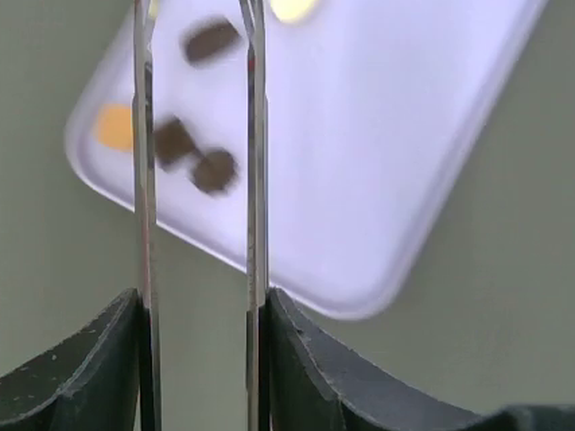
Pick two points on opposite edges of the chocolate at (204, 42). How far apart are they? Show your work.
True span ≈ 3.4 cm
Endpoints: (185, 53), (233, 27)
Apparent span = √((233 − 185)² + (53 − 27)²) = 55 px
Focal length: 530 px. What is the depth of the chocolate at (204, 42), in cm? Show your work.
Depth = focal length × true span / apparent span = 530 × 3.4 / 55 = 32.8 cm
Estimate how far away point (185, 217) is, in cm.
33.0
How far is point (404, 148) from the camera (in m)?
0.330
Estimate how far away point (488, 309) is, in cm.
32.1
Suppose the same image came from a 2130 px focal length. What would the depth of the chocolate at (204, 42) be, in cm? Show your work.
Depth = focal length × true span / apparent span = 2130 × 3.4 / 55 = 131.7 cm
